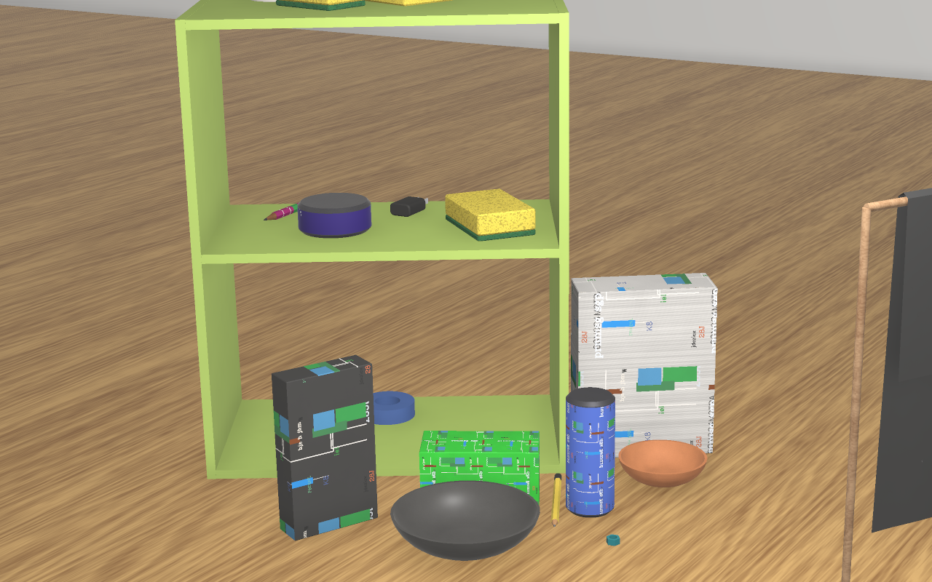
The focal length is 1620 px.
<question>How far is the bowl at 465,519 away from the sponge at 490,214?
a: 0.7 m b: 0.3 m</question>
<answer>b</answer>
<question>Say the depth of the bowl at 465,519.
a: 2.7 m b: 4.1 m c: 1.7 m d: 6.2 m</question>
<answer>c</answer>
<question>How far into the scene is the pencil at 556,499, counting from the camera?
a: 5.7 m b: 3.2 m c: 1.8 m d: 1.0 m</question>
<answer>c</answer>
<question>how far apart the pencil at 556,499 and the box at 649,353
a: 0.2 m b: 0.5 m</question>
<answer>a</answer>
